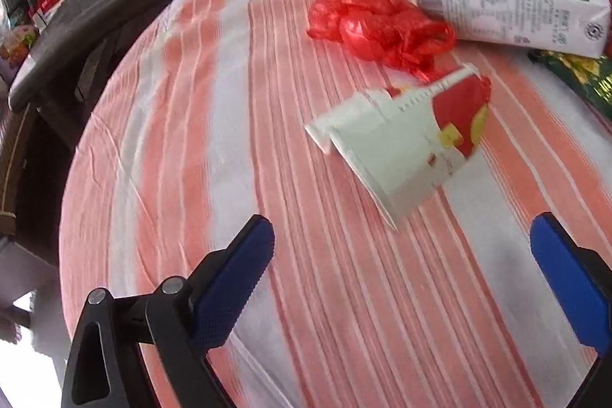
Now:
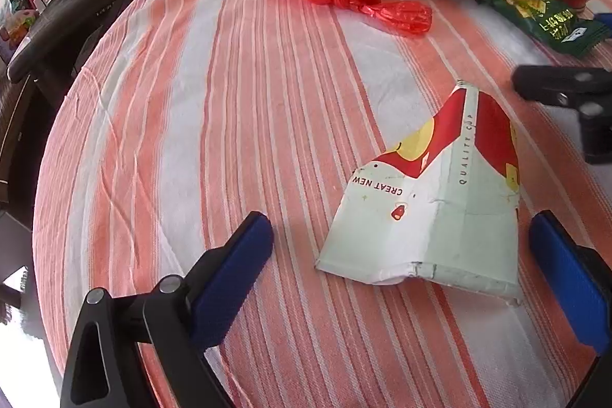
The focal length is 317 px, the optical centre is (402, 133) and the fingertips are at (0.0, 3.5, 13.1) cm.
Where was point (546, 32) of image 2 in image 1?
[600, 98]
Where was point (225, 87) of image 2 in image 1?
[276, 164]
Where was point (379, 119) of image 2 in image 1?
[452, 199]
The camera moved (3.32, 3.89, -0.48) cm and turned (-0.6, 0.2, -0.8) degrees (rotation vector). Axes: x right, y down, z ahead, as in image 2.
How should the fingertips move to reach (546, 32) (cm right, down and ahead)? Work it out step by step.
Match in image 1: (600, 98)
Lens distortion: too large to triangulate
Estimated depth ≈ 16.6 cm
Right of the camera ≈ 8.4 cm
Down from the camera ≈ -5.9 cm
Offset = (right, down, depth) − fingertips = (8.4, -5.9, 16.6) − (0.0, 3.5, 13.1) = (8.4, -9.4, 3.5) cm
Between the fingers? no
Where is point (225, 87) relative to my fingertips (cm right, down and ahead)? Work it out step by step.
Match in image 1: (276, 164)
Lens distortion: too large to triangulate
Estimated depth ≈ 15.3 cm
Right of the camera ≈ -9.7 cm
Down from the camera ≈ -2.5 cm
Offset = (right, down, depth) − fingertips = (-9.7, -2.5, 15.3) − (0.0, 3.5, 13.1) = (-9.7, -6.0, 2.2) cm
Between the fingers? no
